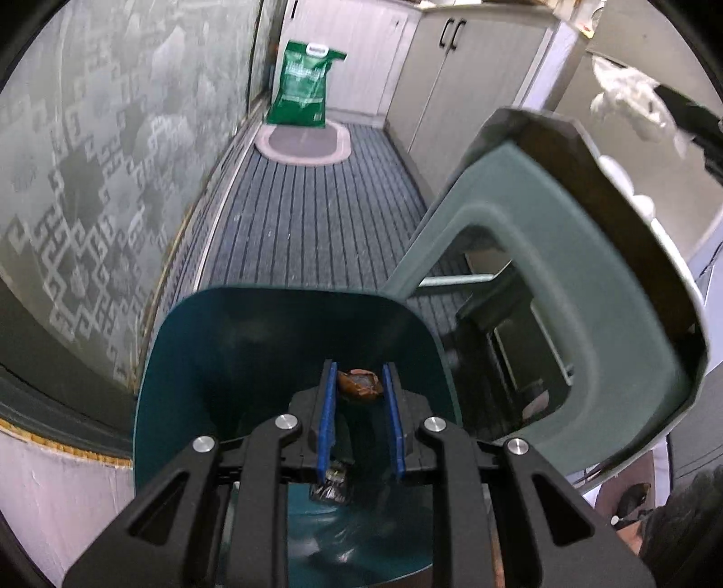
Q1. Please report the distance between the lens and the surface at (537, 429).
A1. 14.8cm

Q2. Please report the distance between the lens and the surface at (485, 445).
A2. 7.0cm

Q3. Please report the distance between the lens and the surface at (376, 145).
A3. 109.0cm

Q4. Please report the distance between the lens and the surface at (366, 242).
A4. 69.2cm

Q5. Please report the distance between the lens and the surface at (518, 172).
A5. 16.3cm

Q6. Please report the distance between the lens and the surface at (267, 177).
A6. 76.8cm

